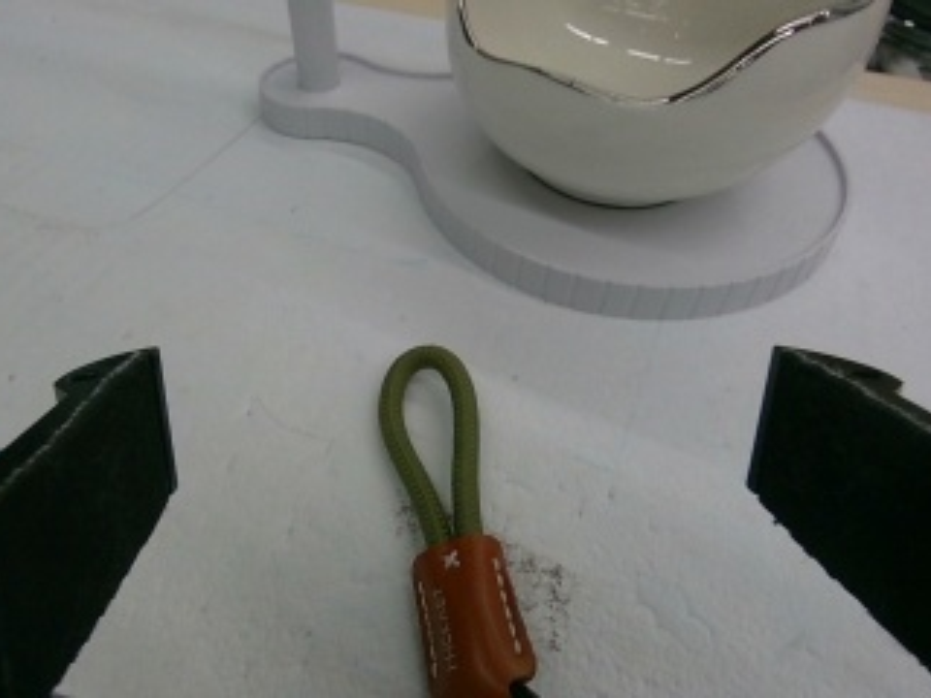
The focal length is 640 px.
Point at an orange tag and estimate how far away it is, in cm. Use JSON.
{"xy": [475, 641], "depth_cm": 13.8}
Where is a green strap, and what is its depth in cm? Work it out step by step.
Position in the image: (426, 356)
Edges: (387, 449), (477, 442)
Span in the image = sqrt((477 - 387)^2 + (449 - 442)^2) = 90 px
Physical span ≈ 2.6 cm
Depth = focal length * physical span / span in the image = 640 * 2.6 / 90 = 18.5 cm
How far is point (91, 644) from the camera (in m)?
0.15
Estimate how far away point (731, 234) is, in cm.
22.2
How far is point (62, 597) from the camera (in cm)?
6.5
